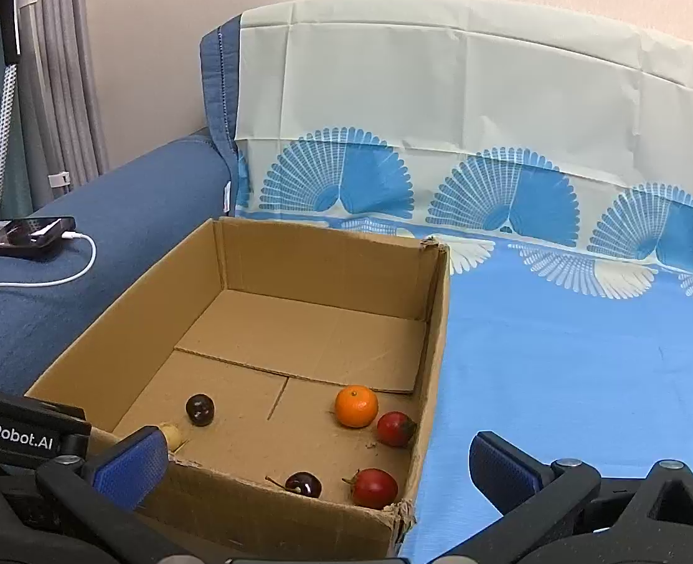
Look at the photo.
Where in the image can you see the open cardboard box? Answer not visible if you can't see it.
[438, 353]
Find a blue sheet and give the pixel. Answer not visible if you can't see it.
[634, 379]
